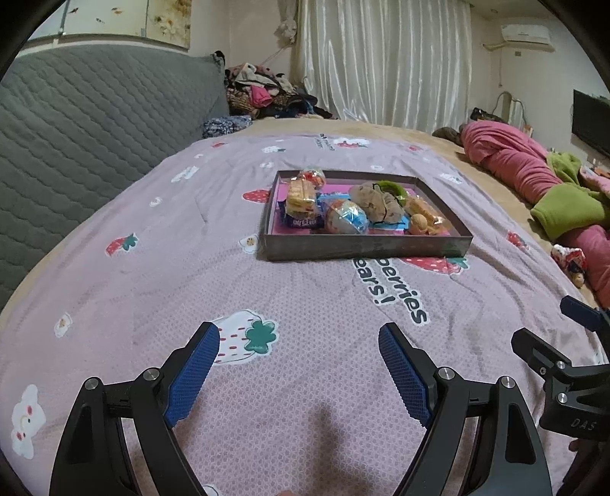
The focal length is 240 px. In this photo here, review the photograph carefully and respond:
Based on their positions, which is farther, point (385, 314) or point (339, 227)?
point (339, 227)

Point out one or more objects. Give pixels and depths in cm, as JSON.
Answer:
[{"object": "pink strawberry-print blanket", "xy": [152, 290], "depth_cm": 23.2}]

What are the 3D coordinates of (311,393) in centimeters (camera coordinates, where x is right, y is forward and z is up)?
(0.7, 15.9, -9.9)

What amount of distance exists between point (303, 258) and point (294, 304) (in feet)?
0.260

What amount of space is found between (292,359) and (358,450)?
92 mm

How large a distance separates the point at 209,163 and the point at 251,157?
0.118 metres

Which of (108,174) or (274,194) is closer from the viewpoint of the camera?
(274,194)

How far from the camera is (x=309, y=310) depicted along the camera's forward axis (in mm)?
227

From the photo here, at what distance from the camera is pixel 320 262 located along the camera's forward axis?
29.1cm

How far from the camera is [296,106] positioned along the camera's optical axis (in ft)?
5.327

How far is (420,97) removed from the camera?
2022mm

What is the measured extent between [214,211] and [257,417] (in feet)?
1.059

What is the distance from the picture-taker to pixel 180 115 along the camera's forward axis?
2.689ft

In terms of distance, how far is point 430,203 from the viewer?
0.401 metres

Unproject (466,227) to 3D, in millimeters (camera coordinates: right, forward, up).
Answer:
(259, 303, 54)

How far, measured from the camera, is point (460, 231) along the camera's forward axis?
1.039 ft

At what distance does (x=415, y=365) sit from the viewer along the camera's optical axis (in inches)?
3.07

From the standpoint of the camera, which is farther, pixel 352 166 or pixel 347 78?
pixel 347 78
